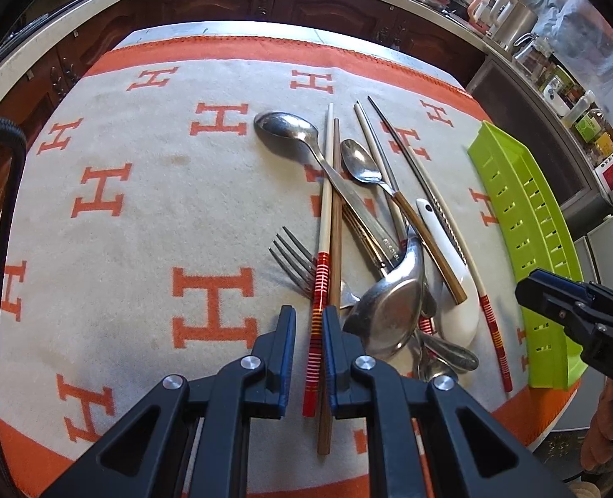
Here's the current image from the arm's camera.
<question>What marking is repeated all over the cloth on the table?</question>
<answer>Orange letter H shapes</answer>
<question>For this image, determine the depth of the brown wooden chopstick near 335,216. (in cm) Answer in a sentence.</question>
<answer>The z-distance from the camera to the brown wooden chopstick near 335,216 is 17.1cm.</answer>
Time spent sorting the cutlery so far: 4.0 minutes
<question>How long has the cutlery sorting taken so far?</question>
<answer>The cutlery sorting has taken 4.0 minutes so far.</answer>
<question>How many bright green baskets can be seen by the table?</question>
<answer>There is one bright green basket.</answer>
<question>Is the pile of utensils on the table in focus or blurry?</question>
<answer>Focused</answer>
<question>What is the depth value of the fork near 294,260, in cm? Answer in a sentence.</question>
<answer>The fork near 294,260 has a depth from the camera of 15.8cm.</answer>
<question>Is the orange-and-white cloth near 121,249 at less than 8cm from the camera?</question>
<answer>no</answer>
